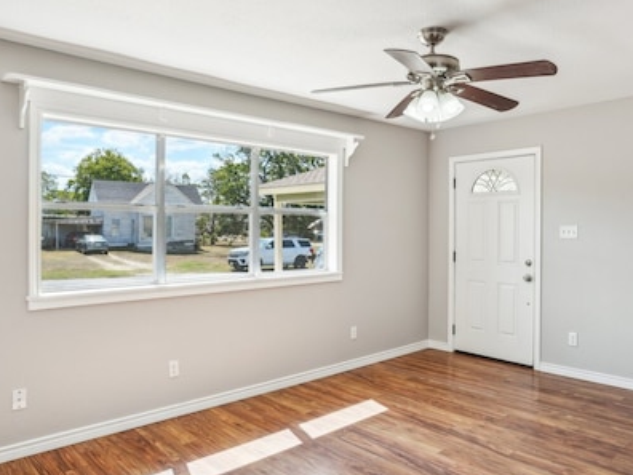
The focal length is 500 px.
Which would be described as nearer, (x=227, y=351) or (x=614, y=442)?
(x=614, y=442)

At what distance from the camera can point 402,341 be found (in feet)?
17.3

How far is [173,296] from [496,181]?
326 centimetres

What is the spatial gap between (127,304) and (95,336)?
0.89 ft

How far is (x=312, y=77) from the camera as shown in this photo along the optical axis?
356 cm

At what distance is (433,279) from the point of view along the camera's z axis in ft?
18.0

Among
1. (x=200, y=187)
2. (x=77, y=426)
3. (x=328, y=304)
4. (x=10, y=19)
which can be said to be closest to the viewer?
(x=10, y=19)

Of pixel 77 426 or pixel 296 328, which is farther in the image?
pixel 296 328

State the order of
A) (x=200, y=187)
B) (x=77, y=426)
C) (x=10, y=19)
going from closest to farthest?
(x=10, y=19) < (x=77, y=426) < (x=200, y=187)

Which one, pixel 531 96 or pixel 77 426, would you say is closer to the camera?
pixel 77 426

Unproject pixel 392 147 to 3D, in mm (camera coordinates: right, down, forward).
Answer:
(800, -926, 5119)

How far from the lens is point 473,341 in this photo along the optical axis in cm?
511

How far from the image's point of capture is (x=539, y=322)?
4548 mm

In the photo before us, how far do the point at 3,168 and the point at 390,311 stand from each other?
3.54m

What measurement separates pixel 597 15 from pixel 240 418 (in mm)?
3322

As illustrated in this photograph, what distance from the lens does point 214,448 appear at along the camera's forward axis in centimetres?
311

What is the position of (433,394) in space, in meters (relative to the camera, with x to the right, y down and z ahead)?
(0.97, 1.28, 3.98)

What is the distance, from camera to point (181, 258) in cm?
380

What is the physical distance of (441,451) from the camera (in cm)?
296

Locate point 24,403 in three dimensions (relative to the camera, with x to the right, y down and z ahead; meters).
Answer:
(-1.69, 0.97, 3.05)

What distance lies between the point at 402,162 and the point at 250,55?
247cm

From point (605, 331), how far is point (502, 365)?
1.02m

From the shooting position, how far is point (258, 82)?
12.2 feet
